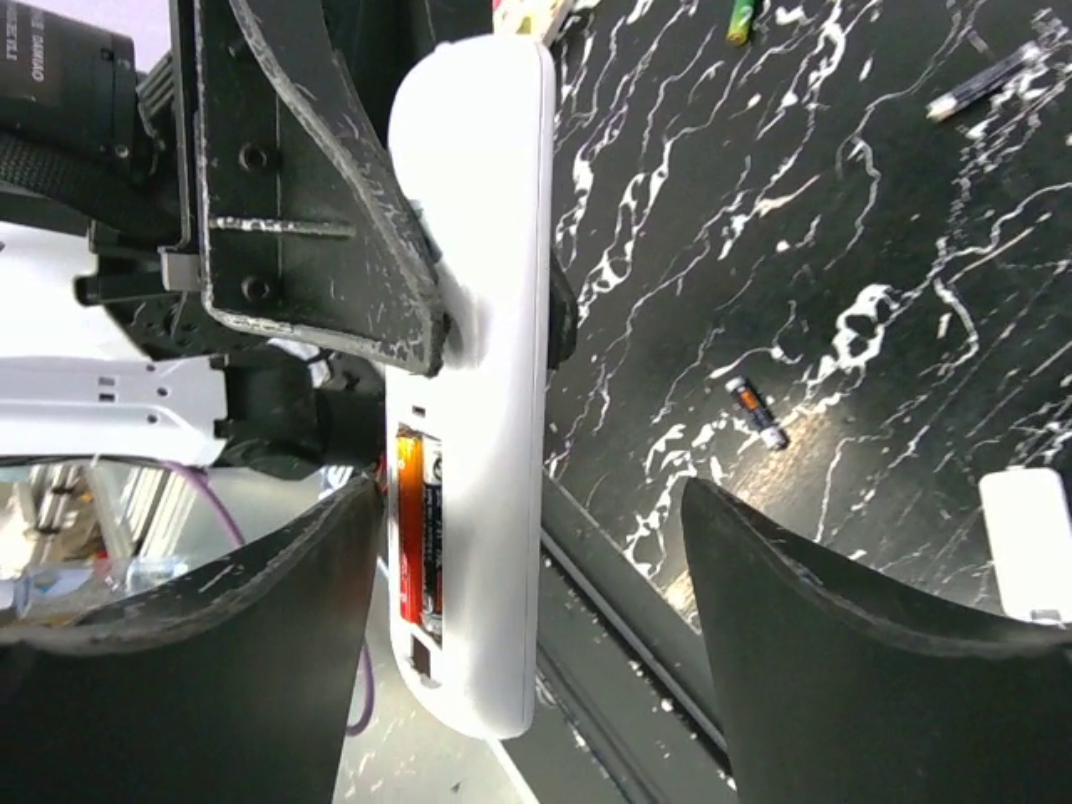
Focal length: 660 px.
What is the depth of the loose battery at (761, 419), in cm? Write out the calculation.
Real size ≈ 4.4 cm
Opposite edges: (735, 379), (781, 449)
Size in the image = √((781 − 735)² + (449 − 379)²) = 84 px
Distance from the camera = focal length × real size ÷ size in the image = 660 × 4.4 ÷ 84 = 34.6 cm
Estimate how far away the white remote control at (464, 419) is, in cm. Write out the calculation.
Real size ≈ 13.6 cm
Opposite edges: (456, 730), (474, 38)
Size in the image = √((474 − 456)² + (730 − 38)²) = 692 px
Distance from the camera = focal length × real size ÷ size in the image = 660 × 13.6 ÷ 692 = 13.0 cm
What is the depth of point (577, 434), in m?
0.43
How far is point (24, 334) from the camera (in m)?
0.27
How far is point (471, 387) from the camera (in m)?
0.12
